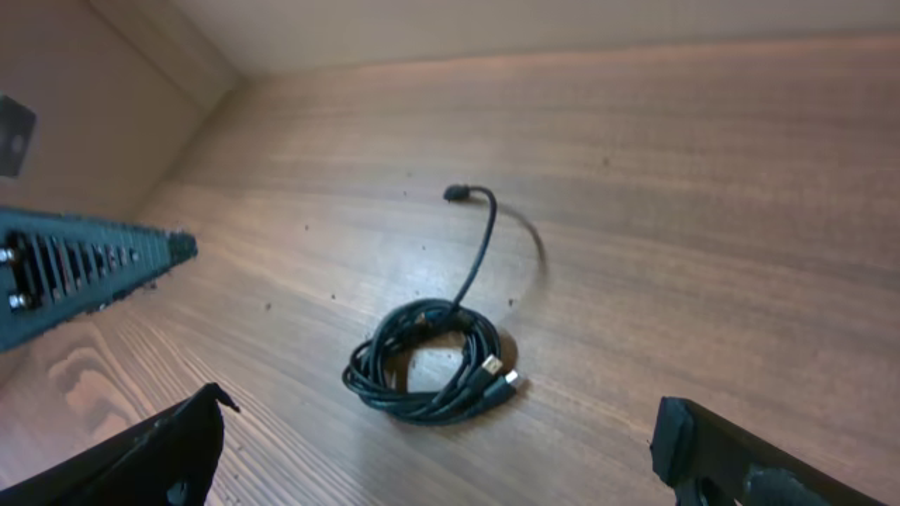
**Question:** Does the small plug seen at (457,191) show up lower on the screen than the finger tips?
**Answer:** No.

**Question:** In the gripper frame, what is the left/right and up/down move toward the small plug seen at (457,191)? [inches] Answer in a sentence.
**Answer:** The in-plane displacement from the gripper axis to the small plug seen at (457,191) amounts to 0.4in to the right and 2.9in down.

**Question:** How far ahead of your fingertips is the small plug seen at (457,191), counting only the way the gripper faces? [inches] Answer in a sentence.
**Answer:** The small plug seen at (457,191) lies ahead of the gripper tips, along the gripper axis, by 15.9in.

